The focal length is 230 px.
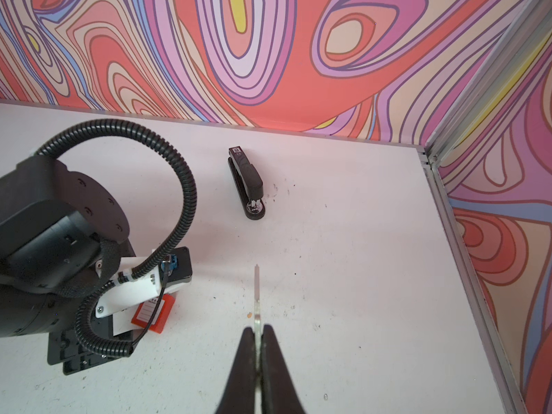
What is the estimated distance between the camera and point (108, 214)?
0.165 m

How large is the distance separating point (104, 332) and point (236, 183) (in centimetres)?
30.1

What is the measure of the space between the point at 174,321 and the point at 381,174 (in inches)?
17.99

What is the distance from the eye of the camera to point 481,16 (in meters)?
0.401

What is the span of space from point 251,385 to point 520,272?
0.475 meters

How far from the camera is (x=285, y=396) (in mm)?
62

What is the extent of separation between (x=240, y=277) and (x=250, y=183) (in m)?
0.140

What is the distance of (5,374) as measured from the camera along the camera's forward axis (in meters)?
0.262

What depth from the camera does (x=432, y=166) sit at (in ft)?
1.904

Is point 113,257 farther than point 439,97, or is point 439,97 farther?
point 439,97

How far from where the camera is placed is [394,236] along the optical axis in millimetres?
422

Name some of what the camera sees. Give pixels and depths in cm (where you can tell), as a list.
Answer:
- red padlock (163, 317): 30.4 cm
- black stapler (247, 186): 37.4 cm
- key (257, 290)

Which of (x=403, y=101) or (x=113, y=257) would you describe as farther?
(x=403, y=101)

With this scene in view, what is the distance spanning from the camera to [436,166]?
579 millimetres

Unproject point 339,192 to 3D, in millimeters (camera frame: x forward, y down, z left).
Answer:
(466, -26, -121)

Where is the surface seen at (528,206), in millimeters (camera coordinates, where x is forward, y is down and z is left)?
(374, -2, -364)

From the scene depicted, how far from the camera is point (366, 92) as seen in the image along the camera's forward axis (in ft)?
1.659
